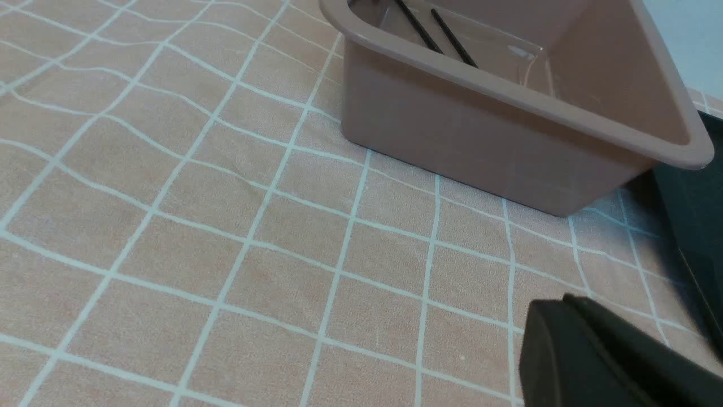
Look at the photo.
**Tell me how far into the scene the box located at (x=463, y=142) sits, measured from the camera. No need to be exact.**
About 30 cm.

**Tell me how far into the scene the spot at pixel (x=661, y=389) sits, measured from the camera. No need to be exact.**
About 9 cm.

**Tell me how far into the scene the spot at pixel (x=356, y=130) sits, measured from the camera. No need to be exact.**
About 31 cm.

**Tell me how far into the scene the spot at pixel (x=553, y=148) sits, measured from the camera. No need to be exact.**
About 29 cm.

**Tell me how far into the scene the spot at pixel (x=331, y=181) sits, measured from the camera. No need to be exact.**
About 30 cm.

**Tell me how far into the scene the spot at pixel (x=526, y=371) sits, measured from the camera. No need to be exact.**
About 11 cm.

**From the camera, how far is the spot at pixel (x=633, y=190)? No need to be exact.**
About 40 cm.

**distance from camera to the spot at pixel (x=179, y=35)? No need to be exact.**
About 34 cm.

